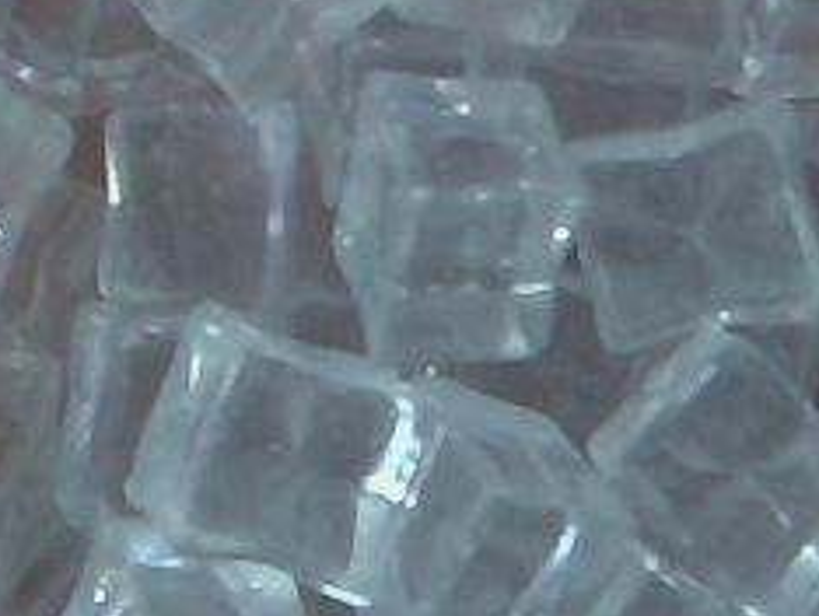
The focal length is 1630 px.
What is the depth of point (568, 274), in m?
0.169
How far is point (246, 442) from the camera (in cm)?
16.3
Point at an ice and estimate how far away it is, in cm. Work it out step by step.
Pixel: (495, 330)
Opposite edges: (449, 364), (464, 74)
Span in the image = sqrt((464 - 449)**2 + (364 - 74)**2) = 290 px
Actual span ~ 3.0 cm
Depth = focal length * actual span / span in the image = 1630 * 3.0 / 290 = 16.9 cm
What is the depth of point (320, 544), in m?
0.161
